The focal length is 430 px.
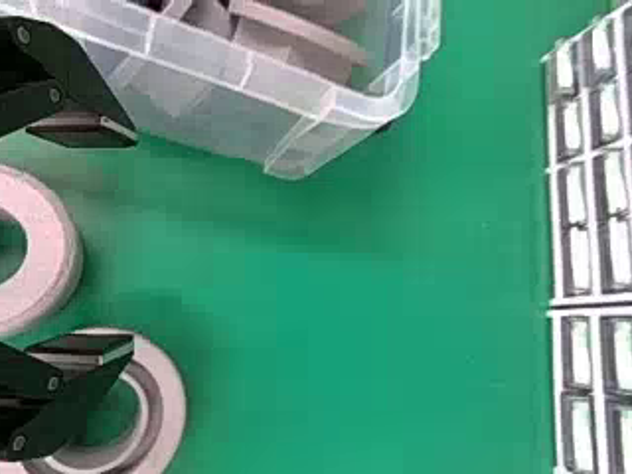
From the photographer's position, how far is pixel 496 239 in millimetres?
462

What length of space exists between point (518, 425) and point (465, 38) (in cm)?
43.4

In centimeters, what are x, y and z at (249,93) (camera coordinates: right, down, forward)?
(-3.5, -7.6, 22.7)

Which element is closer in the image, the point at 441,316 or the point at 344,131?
the point at 344,131

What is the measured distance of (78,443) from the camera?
27.0 cm

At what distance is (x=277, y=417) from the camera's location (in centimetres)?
32.8

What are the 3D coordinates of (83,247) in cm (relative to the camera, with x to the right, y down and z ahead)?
(-16.1, 0.8, 29.5)

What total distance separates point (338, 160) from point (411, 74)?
138mm

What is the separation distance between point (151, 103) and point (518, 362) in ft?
1.38

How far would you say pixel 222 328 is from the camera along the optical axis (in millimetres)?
323

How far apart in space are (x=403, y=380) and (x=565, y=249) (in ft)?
0.82

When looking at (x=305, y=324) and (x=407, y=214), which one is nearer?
(x=305, y=324)

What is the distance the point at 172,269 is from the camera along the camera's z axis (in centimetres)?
31.7

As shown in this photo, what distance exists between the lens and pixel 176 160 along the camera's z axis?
332mm

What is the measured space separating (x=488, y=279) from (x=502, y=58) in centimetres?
28.1

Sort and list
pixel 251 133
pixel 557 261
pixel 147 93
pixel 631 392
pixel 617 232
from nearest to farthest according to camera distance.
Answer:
pixel 147 93
pixel 251 133
pixel 631 392
pixel 617 232
pixel 557 261

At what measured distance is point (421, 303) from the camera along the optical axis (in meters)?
0.40

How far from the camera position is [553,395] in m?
0.45

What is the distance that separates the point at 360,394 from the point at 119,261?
220 mm

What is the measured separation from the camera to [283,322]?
34.4cm

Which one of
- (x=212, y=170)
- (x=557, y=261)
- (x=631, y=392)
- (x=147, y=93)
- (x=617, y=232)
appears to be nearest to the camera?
(x=147, y=93)

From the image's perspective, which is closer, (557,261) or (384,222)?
(384,222)

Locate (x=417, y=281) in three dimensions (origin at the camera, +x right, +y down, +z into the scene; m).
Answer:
(0.097, 0.042, 0.407)
